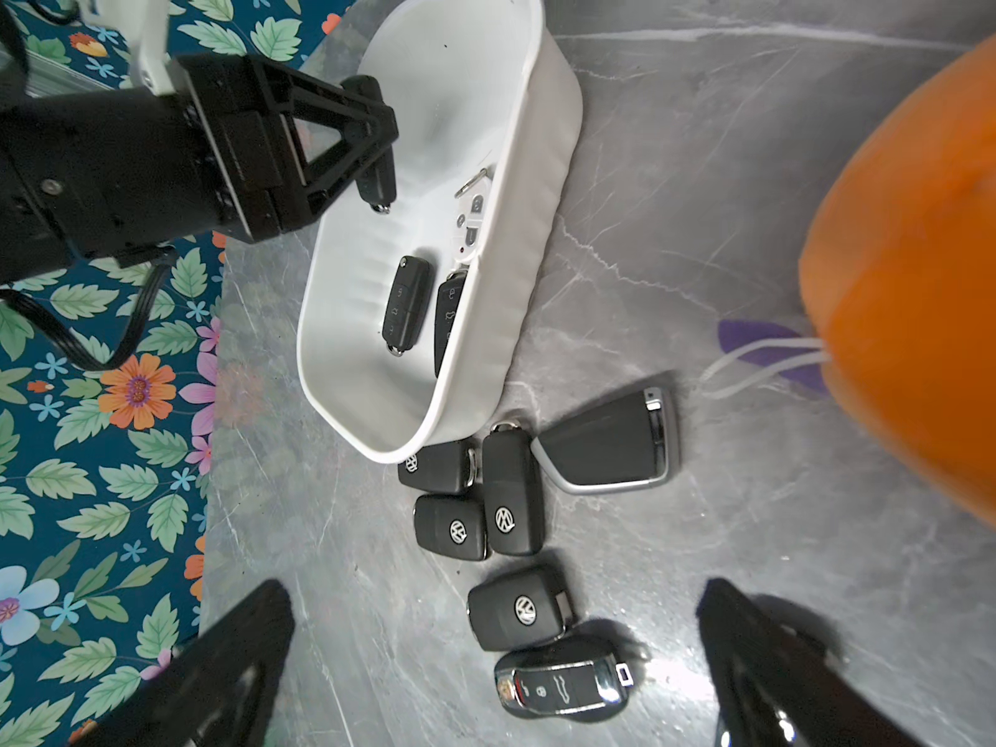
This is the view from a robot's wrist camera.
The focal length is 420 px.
1. Give the lateral move that would center the gripper on the white storage box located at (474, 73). In meters, please. Digits only. Count right as positive.
-0.006
2. How much more must the gripper move forward for its fingers to be level with the black car key located at (520, 608)? In meters, please. Digits only.
0.079
3. Work out whether, in its camera frame, the gripper shifts up or down to point straight at the white storage box.
up
4. How much do I need to move up or down, in my own frame, to center the gripper on the black car key located at (520, 608)? In meters, please. Digits only. Count up as positive.
-0.114
5. what's the side-to-side gap from the fingers to the black car key located at (520, 608)
In meters, please. Digits only. Use signs: + is right.
0.020
6. Along the gripper's pointing direction, would the white storage box lie beyond a 0.3 meters advance? True or false?
False.
